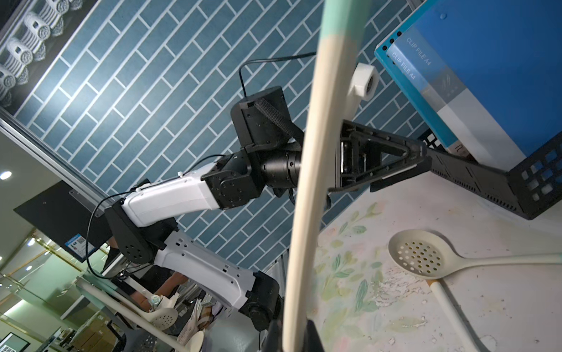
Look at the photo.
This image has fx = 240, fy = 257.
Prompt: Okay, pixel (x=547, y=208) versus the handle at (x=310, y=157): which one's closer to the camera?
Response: handle at (x=310, y=157)

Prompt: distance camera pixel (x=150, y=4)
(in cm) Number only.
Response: 63.9

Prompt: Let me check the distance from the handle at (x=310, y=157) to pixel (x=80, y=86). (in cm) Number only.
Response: 84.4

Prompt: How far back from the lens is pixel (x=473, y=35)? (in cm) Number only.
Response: 37.5

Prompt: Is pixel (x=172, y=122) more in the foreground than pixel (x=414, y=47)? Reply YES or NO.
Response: NO

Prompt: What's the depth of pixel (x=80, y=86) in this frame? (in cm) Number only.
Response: 66.6

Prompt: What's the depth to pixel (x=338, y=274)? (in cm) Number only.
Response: 56.3

